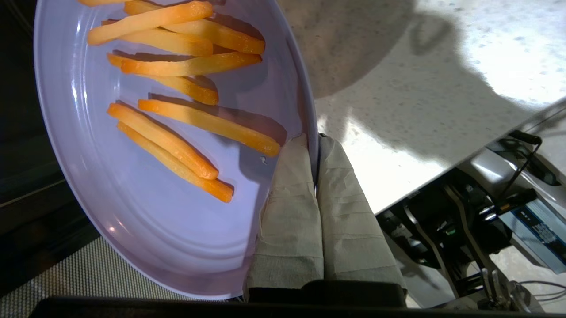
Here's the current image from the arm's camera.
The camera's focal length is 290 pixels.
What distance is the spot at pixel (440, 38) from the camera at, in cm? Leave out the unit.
18.9
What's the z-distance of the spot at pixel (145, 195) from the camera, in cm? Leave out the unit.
18.6
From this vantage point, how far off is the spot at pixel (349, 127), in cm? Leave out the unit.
24.1
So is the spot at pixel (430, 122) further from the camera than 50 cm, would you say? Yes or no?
No.
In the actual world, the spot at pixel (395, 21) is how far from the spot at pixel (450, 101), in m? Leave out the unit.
0.068
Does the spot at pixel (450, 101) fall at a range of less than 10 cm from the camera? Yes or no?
No.
